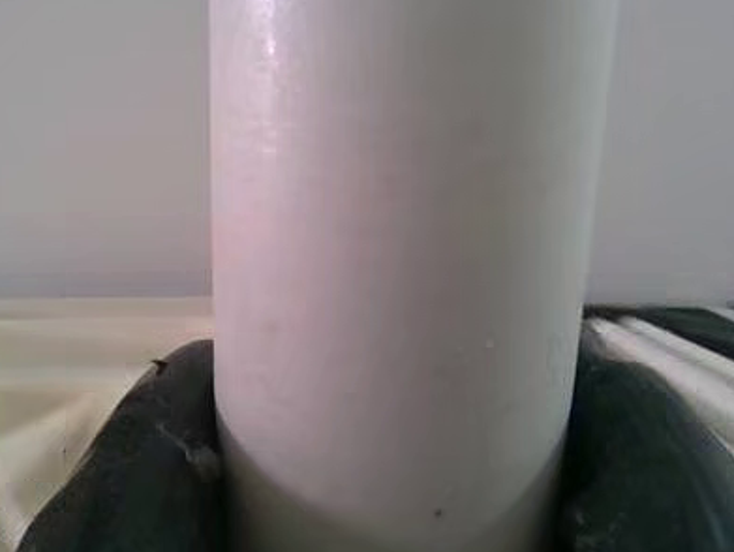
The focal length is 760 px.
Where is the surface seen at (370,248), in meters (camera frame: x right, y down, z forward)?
(0.000, -0.002, 0.062)

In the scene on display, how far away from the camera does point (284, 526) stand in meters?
0.068

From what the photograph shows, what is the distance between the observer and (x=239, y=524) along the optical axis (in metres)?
0.072

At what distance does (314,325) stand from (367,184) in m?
0.012

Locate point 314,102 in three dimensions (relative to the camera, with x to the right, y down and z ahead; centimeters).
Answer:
(-0.4, -1.4, 6.2)

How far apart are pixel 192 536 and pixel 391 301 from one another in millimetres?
26

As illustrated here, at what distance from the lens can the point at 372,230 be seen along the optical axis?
0.062 meters

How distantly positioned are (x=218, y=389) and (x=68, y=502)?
0.018 metres

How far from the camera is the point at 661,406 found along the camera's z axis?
0.230ft

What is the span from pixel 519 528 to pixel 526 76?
3.9 cm

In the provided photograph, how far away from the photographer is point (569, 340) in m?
0.070

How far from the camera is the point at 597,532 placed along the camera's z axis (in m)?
0.064

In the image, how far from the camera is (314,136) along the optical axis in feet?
0.204

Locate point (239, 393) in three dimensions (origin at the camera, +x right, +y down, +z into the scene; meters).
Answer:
(-0.012, 0.011, 0.069)

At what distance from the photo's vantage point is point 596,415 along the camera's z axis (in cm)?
7.2

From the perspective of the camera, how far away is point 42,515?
0.062m

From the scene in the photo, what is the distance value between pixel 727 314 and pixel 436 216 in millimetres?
696
